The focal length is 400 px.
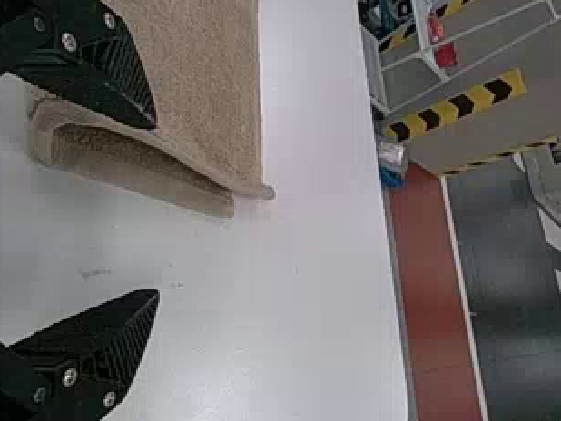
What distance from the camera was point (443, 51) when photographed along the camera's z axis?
198.2 cm

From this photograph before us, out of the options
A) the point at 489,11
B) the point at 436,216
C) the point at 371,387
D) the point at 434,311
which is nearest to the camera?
the point at 371,387

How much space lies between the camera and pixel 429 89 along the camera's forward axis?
2131mm

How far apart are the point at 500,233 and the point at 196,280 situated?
4.333 m

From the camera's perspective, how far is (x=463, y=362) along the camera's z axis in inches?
97.83

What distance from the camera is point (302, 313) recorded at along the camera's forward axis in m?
0.324

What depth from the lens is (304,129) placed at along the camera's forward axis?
39.9cm

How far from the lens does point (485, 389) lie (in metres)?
2.623

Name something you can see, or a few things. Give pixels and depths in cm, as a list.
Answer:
- towel (206, 82): 30.1 cm

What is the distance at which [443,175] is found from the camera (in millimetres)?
3058

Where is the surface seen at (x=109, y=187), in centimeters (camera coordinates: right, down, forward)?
(-9.9, -1.3, 23.6)

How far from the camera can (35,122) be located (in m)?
0.204

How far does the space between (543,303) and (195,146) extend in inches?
211.73

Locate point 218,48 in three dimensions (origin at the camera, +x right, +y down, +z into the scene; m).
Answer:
(-0.049, -0.132, 0.321)

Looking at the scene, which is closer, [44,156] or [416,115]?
[44,156]

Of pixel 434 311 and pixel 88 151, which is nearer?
pixel 88 151

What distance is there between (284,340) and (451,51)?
209.1 cm
